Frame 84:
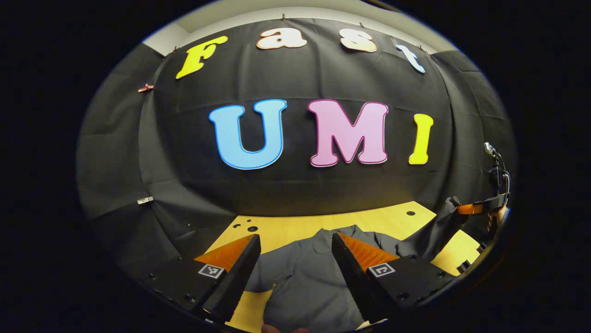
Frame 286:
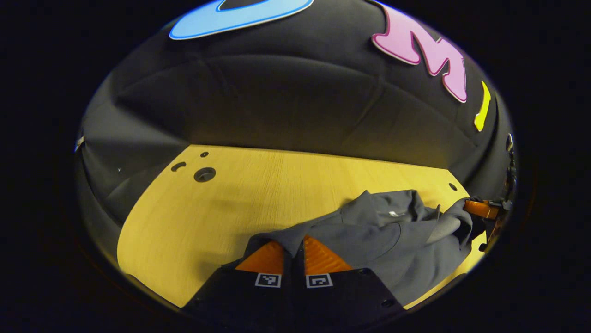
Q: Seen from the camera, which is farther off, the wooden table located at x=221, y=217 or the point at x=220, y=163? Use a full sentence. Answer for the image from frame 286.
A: From the camera's viewpoint, the farther of the wooden table located at x=221, y=217 and the point at x=220, y=163 is the point at x=220, y=163.
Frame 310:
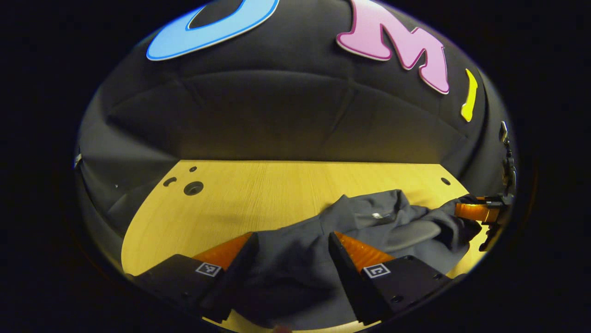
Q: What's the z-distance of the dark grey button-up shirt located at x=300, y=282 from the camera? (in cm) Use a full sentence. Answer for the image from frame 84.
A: Measured from the camera, the dark grey button-up shirt located at x=300, y=282 is 31.8 centimeters away.
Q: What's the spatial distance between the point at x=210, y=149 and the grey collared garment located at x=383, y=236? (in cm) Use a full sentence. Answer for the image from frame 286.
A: distance from the point at x=210, y=149 to the grey collared garment located at x=383, y=236 is roughly 46.2 centimeters
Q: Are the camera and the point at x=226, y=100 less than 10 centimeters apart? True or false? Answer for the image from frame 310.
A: false
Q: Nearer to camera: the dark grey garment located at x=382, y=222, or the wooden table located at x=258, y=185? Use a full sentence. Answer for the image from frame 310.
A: Between the dark grey garment located at x=382, y=222 and the wooden table located at x=258, y=185, the lens is nearest to the dark grey garment.
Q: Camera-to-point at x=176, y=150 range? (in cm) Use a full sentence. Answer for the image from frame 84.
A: The range from the camera to the point at x=176, y=150 is 58.7 centimeters.
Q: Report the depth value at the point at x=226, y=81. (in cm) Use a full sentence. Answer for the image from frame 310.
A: In camera coordinates, the point at x=226, y=81 has a depth of 20.0 centimeters.
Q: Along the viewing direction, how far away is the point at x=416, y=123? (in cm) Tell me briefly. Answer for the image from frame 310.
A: The scene depth at the point at x=416, y=123 is 27.6 centimeters.
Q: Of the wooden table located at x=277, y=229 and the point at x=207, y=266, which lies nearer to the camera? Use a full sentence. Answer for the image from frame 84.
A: The wooden table located at x=277, y=229 and the point at x=207, y=266 differ in depth, and the closer of them is the point at x=207, y=266.
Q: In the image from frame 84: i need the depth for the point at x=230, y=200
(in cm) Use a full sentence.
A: The range from the camera to the point at x=230, y=200 is 70.9 centimeters.
